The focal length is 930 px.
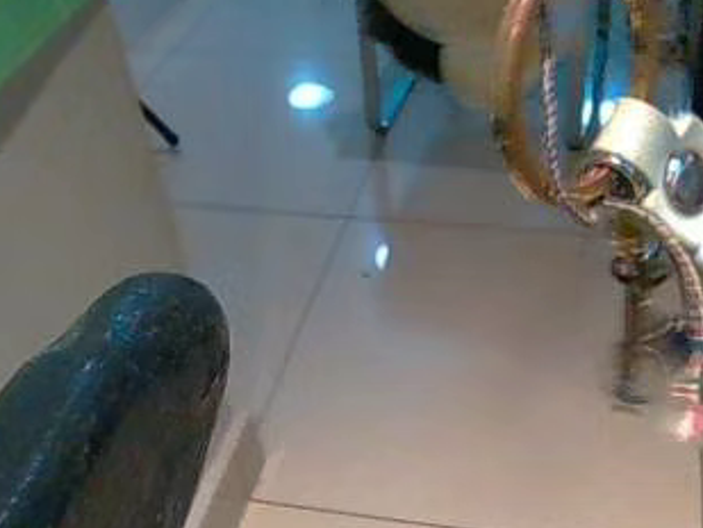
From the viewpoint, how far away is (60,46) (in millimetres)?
704

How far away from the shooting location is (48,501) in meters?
0.07

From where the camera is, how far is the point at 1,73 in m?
0.62

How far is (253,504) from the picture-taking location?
105.5 cm

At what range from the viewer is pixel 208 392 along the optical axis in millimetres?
98

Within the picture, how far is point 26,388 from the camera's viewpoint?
0.08m

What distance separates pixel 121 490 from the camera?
0.07 m
